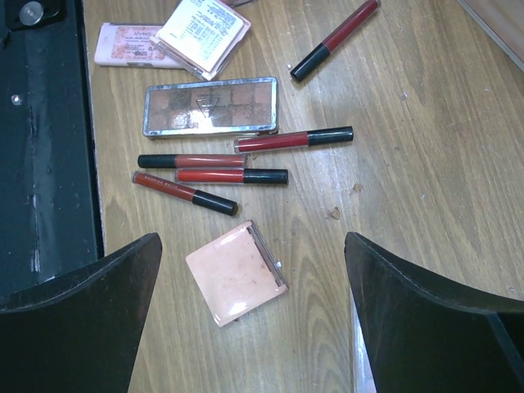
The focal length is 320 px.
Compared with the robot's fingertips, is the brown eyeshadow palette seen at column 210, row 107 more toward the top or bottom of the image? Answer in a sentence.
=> The brown eyeshadow palette seen at column 210, row 107 is closer to the top edge than the robot's fingertips.
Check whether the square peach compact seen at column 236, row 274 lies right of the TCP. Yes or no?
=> no
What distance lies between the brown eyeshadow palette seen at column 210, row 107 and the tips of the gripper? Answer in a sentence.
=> From the fingertips, the distance to the brown eyeshadow palette seen at column 210, row 107 comes to 0.189 m.
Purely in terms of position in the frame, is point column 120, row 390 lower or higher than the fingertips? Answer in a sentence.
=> In the frame, point column 120, row 390 appears lower than the fingertips.
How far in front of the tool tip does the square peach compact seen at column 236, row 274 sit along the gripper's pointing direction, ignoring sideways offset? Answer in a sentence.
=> Depth-wise, along the approach, the square peach compact seen at column 236, row 274 lies in front of the fingers by 0.044 m.
